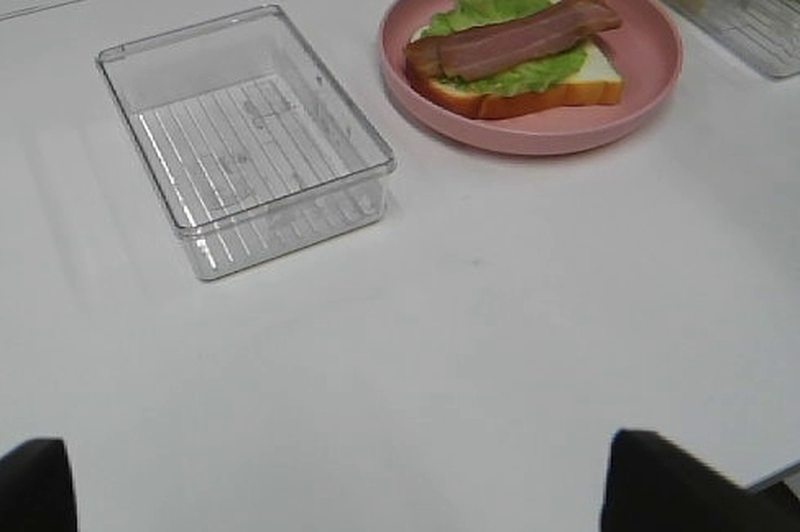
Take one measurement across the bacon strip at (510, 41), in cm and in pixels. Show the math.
Actual size ~ 15.0 cm
Edge pixels: (413, 68), (616, 13)
Apparent size = sqrt((616 - 413)**2 + (68 - 13)**2) = 210 px
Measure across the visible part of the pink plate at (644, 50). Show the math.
Actual size ~ 20.3 cm
Edge pixels: (381, 57), (680, 57)
Apparent size = 680 - 381 = 299 px
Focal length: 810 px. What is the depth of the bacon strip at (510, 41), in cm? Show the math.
Distance from the camera = focal length * actual size / apparent size = 810 * 15.0 / 210 = 57.9 cm
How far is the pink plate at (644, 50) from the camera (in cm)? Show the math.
Distance from the camera = focal length * actual size / apparent size = 810 * 20.3 / 299 = 55.0 cm
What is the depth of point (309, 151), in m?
0.546
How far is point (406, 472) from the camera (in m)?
0.391
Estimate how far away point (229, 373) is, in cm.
43.1
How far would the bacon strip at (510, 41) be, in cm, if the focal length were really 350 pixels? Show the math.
Distance from the camera = focal length * actual size / apparent size = 350 * 15.0 / 210 = 25.0 cm
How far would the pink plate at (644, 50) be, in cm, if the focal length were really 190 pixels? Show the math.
Distance from the camera = focal length * actual size / apparent size = 190 * 20.3 / 299 = 12.9 cm
